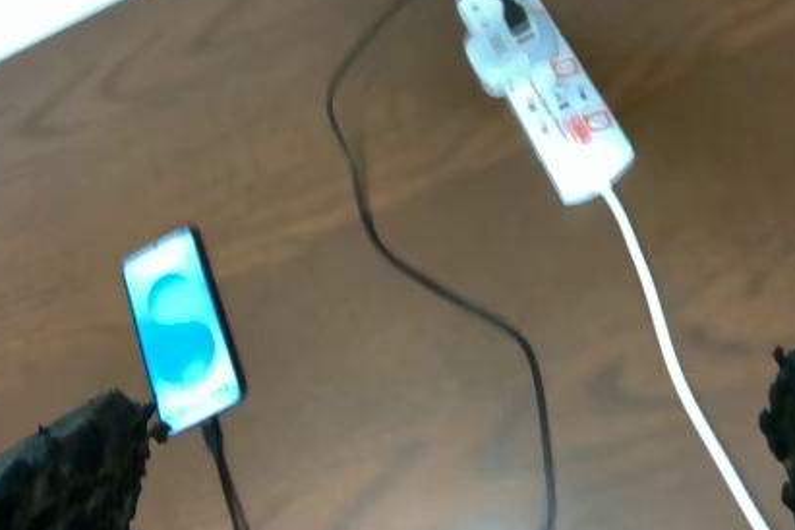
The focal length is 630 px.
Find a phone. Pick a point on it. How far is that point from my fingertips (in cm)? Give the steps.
Where the fingertips would meet: pixel (430, 424), depth ~ 9.5 cm
Phone: pixel (190, 354), depth ~ 51.0 cm
Ahead = object depth - fingertip depth = 51.0 - 9.5 = 41.5 cm
Right of the fingertips ~ -19.6 cm
Down from the fingertips ~ 9.6 cm
Distance = sqrt(ahead**2 + right**2 + down**2) = sqrt(41.5**2 + (-19.6)**2 + 9.6**2) = 46.9 cm
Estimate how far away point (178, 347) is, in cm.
51.4
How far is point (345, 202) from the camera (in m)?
0.533
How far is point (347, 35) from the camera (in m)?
0.586
